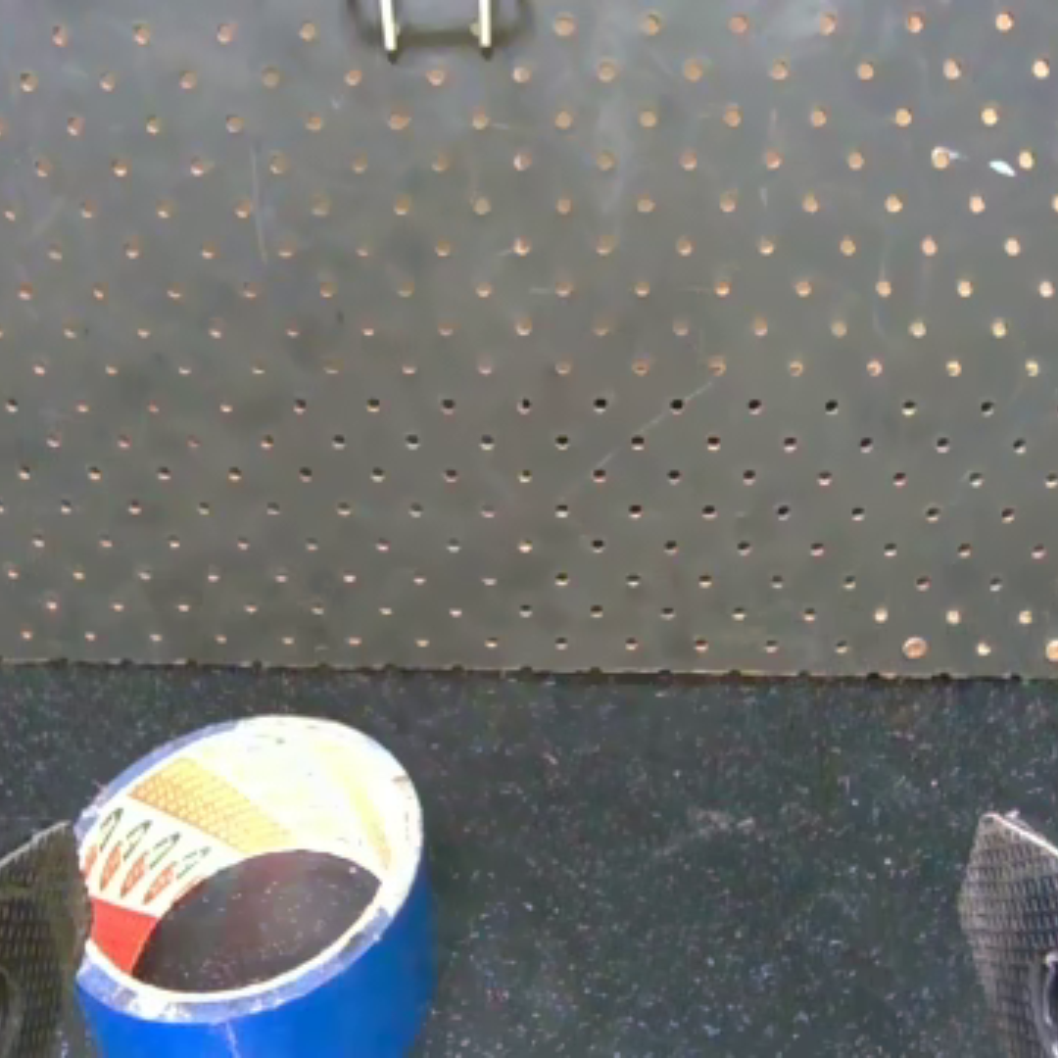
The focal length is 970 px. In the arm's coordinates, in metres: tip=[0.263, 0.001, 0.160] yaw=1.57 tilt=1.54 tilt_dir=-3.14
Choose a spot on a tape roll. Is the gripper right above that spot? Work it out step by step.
Tape roll: pixel (254, 880)
Going straight down, the gripper lands: below the picture
Offset right in the picture: about -0.086 m
Offset up in the picture: about 0.123 m
Picture right, in the arm's axes = (cos(yaw), sin(yaw)) = (cos(1.57), sin(1.57)) = (0.001, 1.000)
Picture up, in the arm's axes = (-sin(yaw), cos(yaw)) = (-1.000, 0.001)
Move = offset right * picture right + offset up * picture up = -0.086 * (0.001, 1.000) + 0.123 * (-1.000, 0.001) = (-0.123, -0.086) m
New position = tip + move = (0.263, 0.001) + (-0.123, -0.086) = (0.140, -0.085) m
Length of the move = sqrt((-0.123)^2 + (-0.086)^2) = 0.150 m
Lined up (within 0.02 m)? 0.150 >= 0.02, so no
